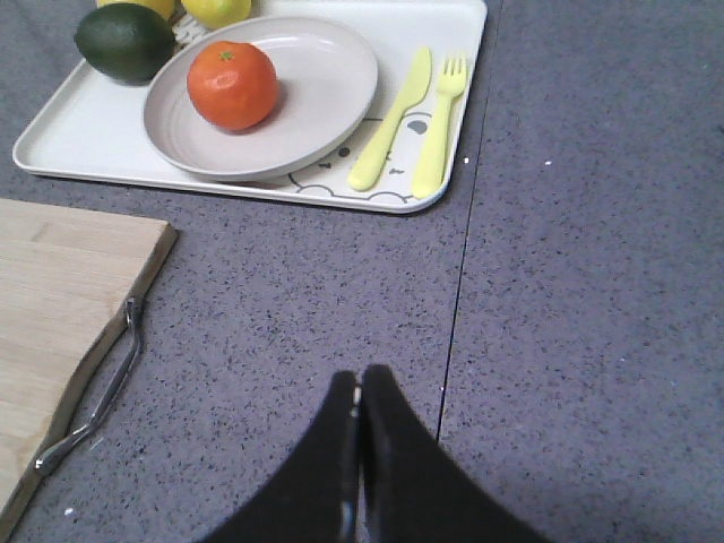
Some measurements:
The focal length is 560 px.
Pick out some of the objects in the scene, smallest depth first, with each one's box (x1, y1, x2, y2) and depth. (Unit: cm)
- wooden cutting board: [0, 199, 176, 542]; 39.0 cm
- yellow knife: [348, 46, 432, 191]; 42.2 cm
- yellow fork: [412, 54, 467, 199]; 47.0 cm
- green avocado: [74, 3, 175, 84]; 49.4 cm
- white tray: [12, 0, 486, 214]; 50.5 cm
- light gray plate: [144, 17, 378, 182]; 50.7 cm

